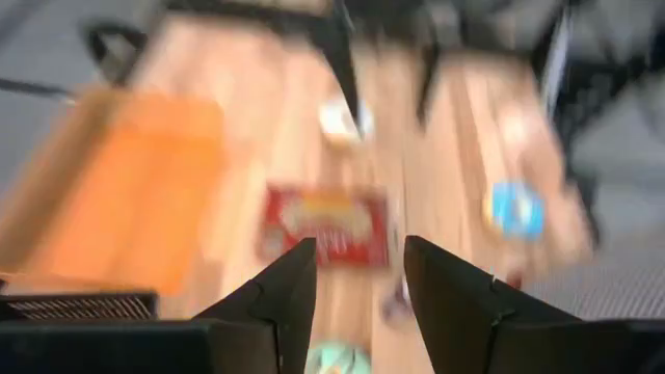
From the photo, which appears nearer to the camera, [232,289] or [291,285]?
[291,285]

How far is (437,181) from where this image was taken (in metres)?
0.504

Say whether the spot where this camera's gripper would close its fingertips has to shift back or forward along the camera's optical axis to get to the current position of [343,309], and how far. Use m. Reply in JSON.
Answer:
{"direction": "forward", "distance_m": 0.280}

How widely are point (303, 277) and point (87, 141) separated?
509mm

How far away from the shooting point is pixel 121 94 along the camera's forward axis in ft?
1.443

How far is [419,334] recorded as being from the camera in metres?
0.384

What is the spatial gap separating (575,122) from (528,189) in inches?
15.72

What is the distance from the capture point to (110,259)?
0.387 metres

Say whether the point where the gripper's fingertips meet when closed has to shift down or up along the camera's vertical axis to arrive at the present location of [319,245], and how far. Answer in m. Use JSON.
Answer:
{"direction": "down", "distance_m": 0.049}

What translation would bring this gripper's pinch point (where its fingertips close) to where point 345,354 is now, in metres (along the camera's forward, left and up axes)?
(0.229, -0.001, -0.147)

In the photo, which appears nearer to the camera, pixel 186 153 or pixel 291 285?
pixel 291 285

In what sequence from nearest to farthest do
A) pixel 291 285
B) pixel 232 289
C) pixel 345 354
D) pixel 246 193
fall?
pixel 291 285
pixel 345 354
pixel 232 289
pixel 246 193

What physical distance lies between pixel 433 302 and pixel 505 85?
26.87 inches

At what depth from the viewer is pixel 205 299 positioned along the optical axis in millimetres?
377

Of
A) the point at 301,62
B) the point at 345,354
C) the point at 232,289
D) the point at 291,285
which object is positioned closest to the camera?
the point at 291,285

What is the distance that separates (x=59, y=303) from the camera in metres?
0.318

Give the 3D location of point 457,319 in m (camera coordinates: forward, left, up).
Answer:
(0.071, -0.026, -0.028)

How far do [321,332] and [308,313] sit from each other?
31.3 centimetres

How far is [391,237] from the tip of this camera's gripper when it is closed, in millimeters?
342

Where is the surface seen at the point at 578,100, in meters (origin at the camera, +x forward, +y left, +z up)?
(0.732, -0.535, 0.198)

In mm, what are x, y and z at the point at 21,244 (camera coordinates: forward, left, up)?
(365, 343, -60)

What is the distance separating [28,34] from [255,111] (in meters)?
2.056

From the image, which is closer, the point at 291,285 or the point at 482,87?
the point at 291,285

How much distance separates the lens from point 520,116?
60.4cm

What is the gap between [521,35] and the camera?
70.8 centimetres

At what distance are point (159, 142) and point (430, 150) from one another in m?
0.409

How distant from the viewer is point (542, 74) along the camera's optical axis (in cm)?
64.4
